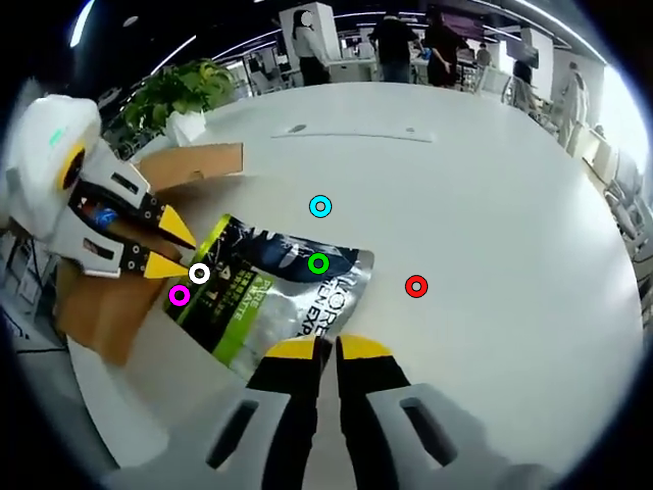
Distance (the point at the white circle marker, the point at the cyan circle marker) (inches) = 5.3
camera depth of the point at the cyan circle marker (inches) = 8.4
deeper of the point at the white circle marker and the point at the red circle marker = point at the white circle marker
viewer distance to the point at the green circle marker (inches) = 6.3
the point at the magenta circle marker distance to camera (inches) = 6.4
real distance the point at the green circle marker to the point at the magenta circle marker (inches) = 5.4
